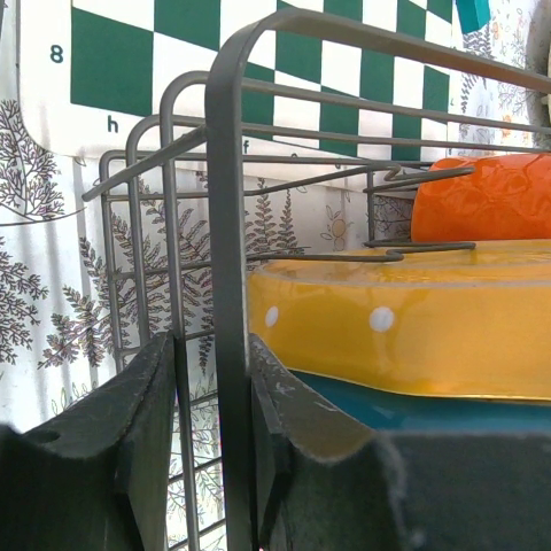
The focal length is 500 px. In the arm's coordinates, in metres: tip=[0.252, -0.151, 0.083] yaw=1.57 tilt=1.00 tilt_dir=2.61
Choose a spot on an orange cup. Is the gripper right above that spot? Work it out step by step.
Orange cup: pixel (513, 195)
Spot straight below the gripper: (98, 316)
Gap right in the picture ~ 0.209 m
Gap up in the picture ~ 0.059 m
Picture right, in the arm's axes = (cos(yaw), sin(yaw)) = (cos(1.57), sin(1.57)) = (0.001, 1.000)
Picture up, in the arm's axes = (-sin(yaw), cos(yaw)) = (-1.000, 0.001)
Move = gap right * picture right + gap up * picture up = 0.209 * (0.001, 1.000) + 0.059 * (-1.000, 0.001) = (-0.059, 0.209) m
Goal = tip + move = (0.252, -0.151) + (-0.059, 0.209) = (0.193, 0.058) m
Distance to move = sqrt((-0.059)**2 + 0.209**2) = 0.217 m
Lined up (within 0.02 m)? 0.217 >= 0.02, so no
